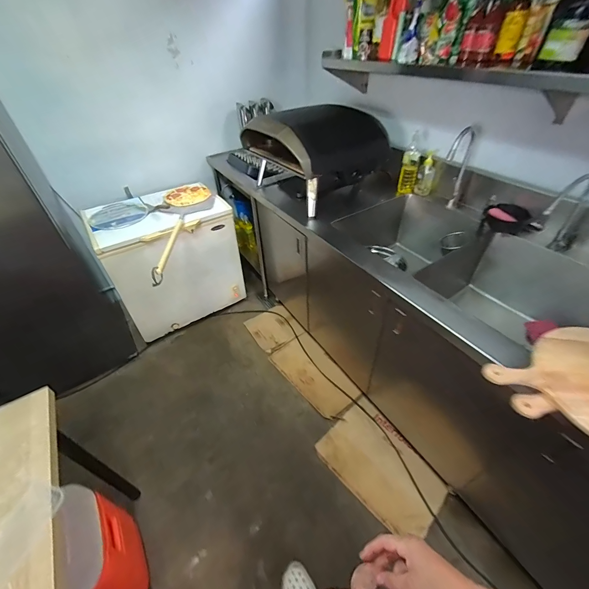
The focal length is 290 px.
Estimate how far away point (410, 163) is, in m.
1.400
